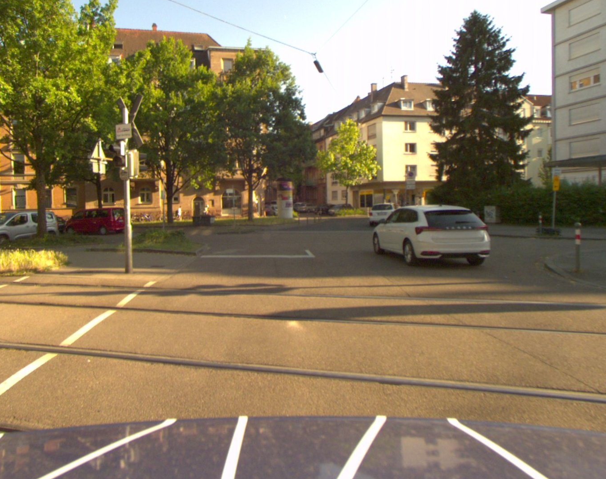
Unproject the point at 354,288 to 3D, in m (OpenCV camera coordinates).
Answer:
(0.89, 0.94, 8.24)

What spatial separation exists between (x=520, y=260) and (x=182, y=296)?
951 centimetres

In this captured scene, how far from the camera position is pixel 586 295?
8050mm

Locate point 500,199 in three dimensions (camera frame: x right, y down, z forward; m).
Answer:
(11.62, -2.54, 26.80)

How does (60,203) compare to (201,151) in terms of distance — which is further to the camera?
(60,203)

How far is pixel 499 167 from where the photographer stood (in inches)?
1151

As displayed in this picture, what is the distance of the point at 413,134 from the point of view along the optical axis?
53.5 metres

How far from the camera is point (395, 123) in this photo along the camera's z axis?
5254cm

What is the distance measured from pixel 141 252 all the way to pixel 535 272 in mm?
11444

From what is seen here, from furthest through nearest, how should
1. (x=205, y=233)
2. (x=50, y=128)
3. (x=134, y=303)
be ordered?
(x=205, y=233)
(x=50, y=128)
(x=134, y=303)

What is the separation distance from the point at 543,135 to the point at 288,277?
203 feet

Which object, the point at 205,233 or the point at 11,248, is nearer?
the point at 11,248

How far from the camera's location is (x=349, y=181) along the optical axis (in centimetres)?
5102

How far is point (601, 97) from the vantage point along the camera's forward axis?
37189mm

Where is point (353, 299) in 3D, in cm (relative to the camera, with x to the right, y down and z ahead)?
(78, 102, 735)

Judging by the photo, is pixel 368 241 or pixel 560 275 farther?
pixel 368 241

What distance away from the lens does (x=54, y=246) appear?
1600cm

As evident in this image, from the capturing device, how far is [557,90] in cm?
4047

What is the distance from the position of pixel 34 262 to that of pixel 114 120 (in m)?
11.7

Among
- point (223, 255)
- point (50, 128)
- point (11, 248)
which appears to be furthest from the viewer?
point (50, 128)

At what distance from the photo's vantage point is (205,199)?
45015mm

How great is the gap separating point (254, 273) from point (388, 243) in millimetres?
3908

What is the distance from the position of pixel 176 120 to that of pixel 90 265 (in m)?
26.1
